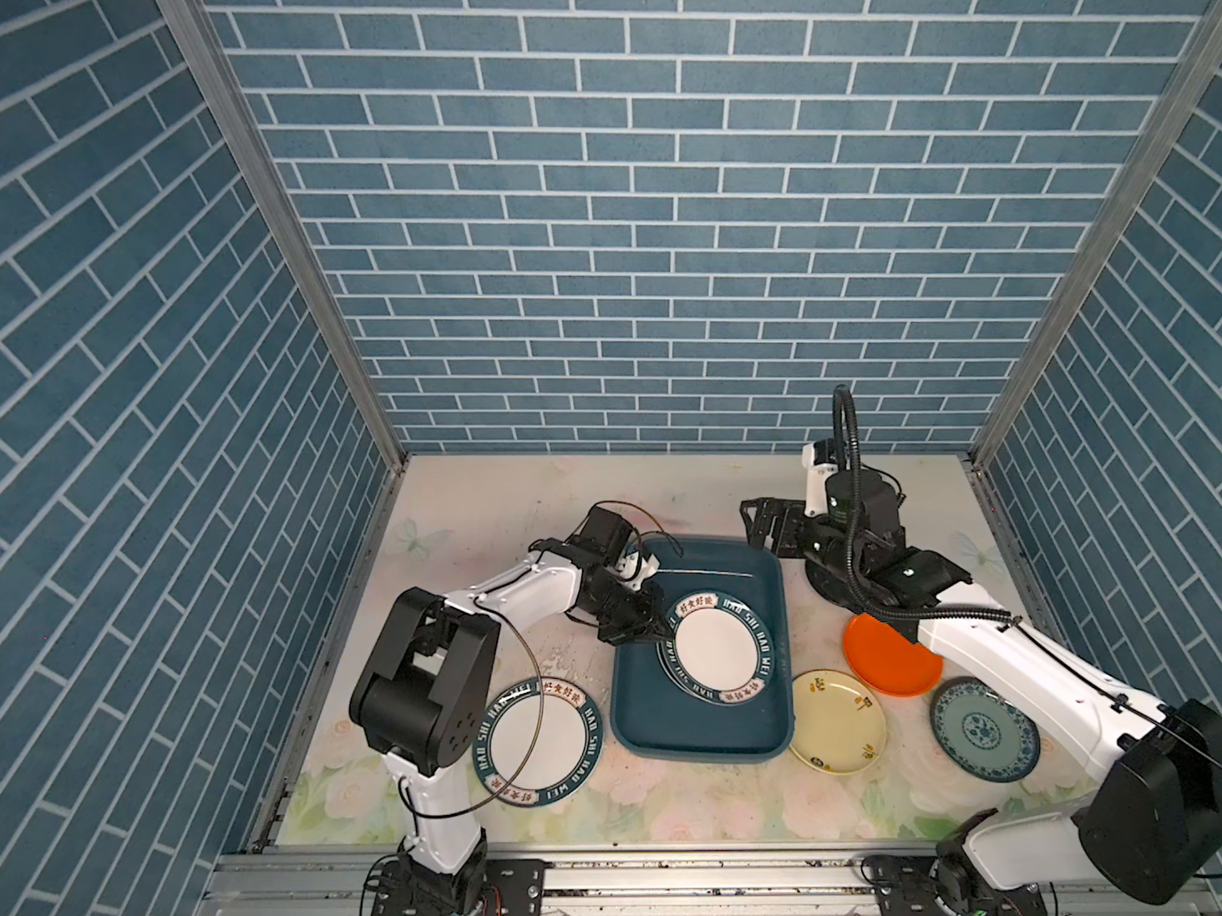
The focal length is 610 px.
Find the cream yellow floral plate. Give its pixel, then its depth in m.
(841, 724), 0.890 m
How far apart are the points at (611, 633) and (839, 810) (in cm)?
38.5
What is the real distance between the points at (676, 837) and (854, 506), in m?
0.502
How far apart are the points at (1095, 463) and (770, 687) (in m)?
0.612
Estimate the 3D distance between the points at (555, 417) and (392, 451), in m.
0.344
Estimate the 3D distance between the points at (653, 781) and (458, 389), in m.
0.782
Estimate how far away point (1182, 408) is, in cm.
79.3
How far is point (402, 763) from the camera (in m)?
0.530
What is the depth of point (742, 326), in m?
1.058
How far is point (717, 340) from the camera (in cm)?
107.9
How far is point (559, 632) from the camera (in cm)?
98.7
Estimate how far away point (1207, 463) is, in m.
0.752
